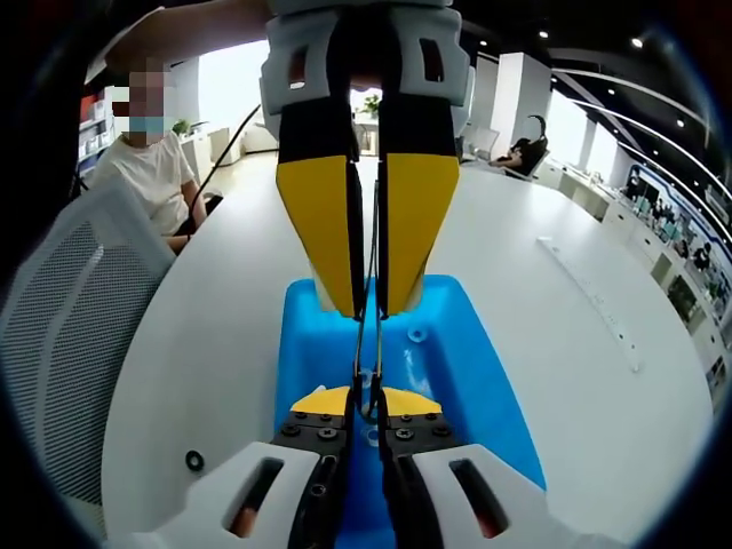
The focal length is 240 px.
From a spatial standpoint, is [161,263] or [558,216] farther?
[558,216]

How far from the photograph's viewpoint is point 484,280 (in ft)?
0.84

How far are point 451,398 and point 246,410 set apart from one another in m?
0.14

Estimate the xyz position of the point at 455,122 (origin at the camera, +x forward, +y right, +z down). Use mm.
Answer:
(62, 27, -50)

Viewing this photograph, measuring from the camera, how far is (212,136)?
8.775 feet

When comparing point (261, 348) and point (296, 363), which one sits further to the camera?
point (261, 348)

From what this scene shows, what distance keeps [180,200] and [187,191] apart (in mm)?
80

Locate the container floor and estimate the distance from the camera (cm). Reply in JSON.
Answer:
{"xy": [458, 376], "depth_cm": 15.1}

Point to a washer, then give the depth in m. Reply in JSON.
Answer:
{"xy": [418, 335], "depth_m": 0.188}

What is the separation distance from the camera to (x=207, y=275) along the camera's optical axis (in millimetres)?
229

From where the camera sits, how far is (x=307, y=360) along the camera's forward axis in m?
0.16

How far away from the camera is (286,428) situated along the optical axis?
65 millimetres

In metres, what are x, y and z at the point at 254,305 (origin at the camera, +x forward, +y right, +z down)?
(0.204, -0.106, 0.024)

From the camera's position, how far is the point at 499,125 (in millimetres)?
2883

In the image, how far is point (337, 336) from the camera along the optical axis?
18.0 centimetres

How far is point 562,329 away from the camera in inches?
7.98

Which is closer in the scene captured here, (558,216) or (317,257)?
(317,257)

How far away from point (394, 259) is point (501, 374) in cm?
10.0

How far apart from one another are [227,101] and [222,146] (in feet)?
3.17
